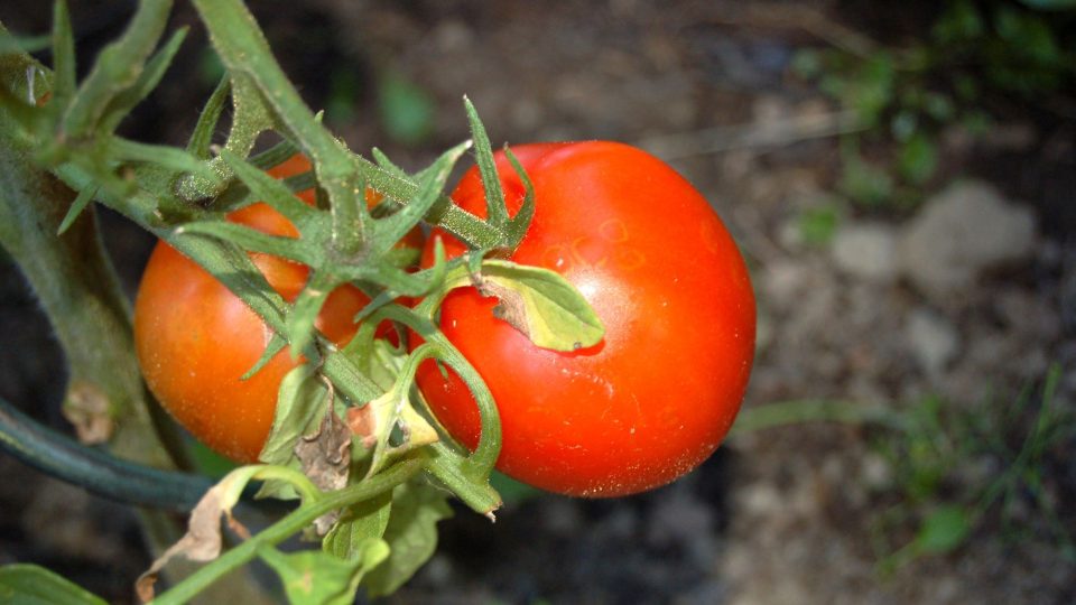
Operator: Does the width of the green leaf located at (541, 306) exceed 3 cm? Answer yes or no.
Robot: No
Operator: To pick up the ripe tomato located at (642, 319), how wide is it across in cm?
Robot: 6.7 cm
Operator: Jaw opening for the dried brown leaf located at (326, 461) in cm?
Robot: 1.0 cm
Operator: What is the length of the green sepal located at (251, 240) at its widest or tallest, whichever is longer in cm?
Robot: 2.4 cm
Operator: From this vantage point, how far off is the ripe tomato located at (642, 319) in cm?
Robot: 33.2 cm
